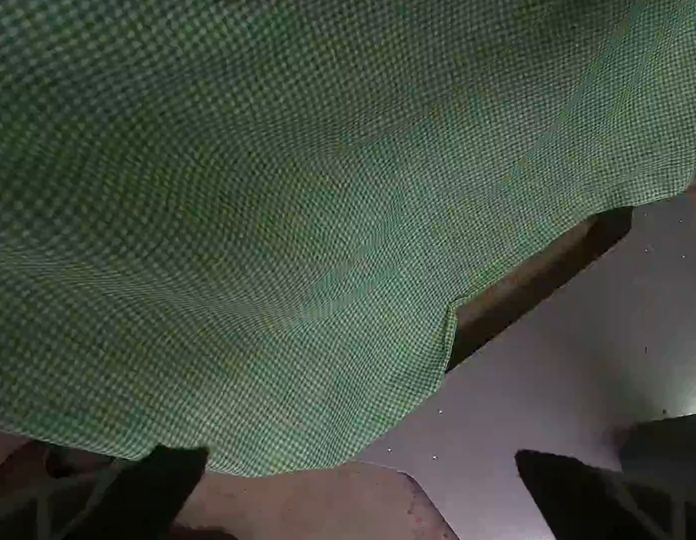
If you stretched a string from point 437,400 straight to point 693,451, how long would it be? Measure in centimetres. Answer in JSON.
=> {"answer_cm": 29.6}
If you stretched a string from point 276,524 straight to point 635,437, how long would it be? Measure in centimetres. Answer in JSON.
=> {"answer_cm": 50.2}
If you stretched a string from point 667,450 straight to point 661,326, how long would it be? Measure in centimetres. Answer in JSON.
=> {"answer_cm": 20.7}
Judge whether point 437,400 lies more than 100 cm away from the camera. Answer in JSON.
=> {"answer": false}
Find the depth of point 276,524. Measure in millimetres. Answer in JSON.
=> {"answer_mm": 648}
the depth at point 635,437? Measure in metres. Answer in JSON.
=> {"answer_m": 0.572}
